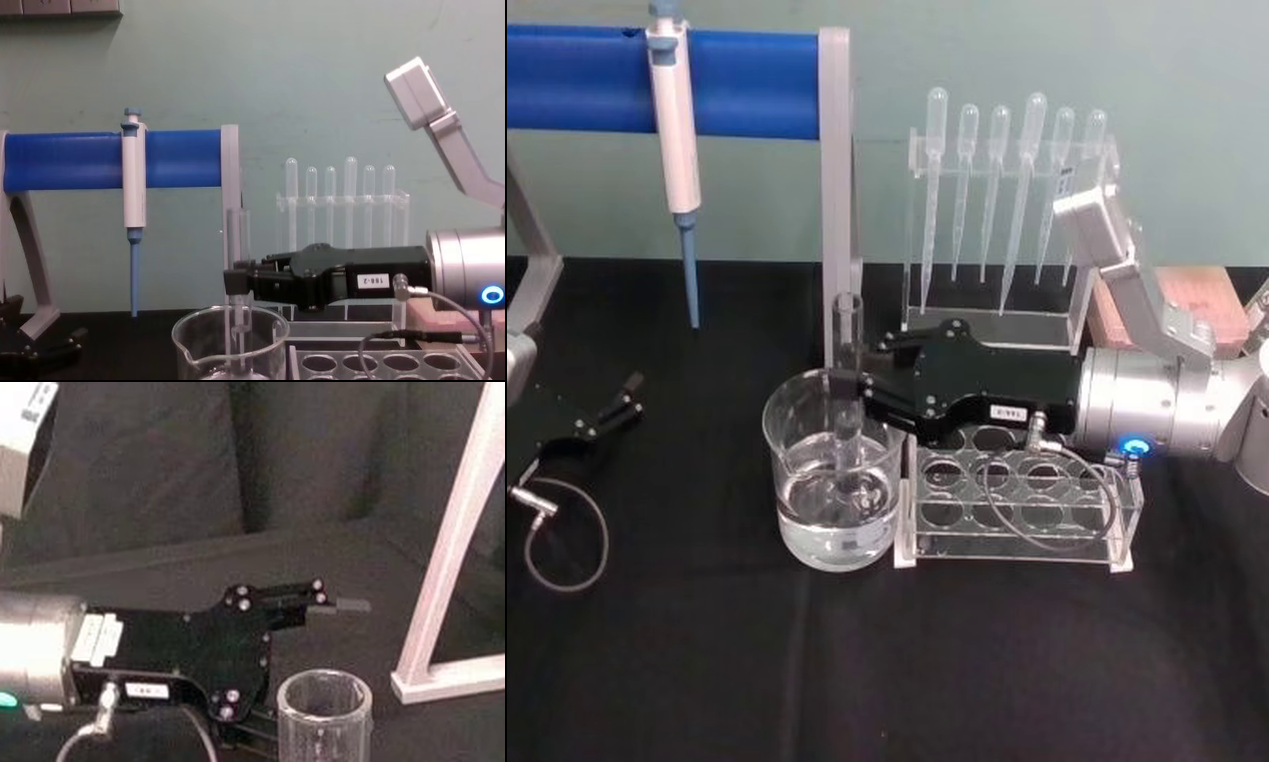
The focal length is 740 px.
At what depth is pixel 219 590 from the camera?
0.69 meters

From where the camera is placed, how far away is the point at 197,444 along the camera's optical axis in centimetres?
75.4

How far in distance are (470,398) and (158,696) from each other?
55.6cm

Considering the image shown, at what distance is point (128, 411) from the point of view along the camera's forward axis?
2.400ft

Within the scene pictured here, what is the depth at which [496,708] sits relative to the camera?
19.67 inches

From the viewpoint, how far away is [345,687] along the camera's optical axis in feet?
0.43

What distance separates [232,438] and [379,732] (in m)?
0.38

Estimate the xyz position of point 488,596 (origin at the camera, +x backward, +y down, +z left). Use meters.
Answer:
(-0.644, 0.022, -0.208)

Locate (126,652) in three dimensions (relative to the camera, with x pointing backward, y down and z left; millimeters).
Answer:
(-362, 40, 62)

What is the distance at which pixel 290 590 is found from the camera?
1.322ft

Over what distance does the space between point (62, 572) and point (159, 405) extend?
7.61 inches

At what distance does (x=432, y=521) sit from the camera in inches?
32.15

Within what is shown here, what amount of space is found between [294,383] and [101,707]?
49.3 centimetres

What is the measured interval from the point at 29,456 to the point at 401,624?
40.8cm

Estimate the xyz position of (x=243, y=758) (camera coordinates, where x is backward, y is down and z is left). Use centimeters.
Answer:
(-45.5, 11.8, 0.5)

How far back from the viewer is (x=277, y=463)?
0.79m

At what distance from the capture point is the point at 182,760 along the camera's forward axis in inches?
17.95

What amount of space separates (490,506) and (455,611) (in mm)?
246
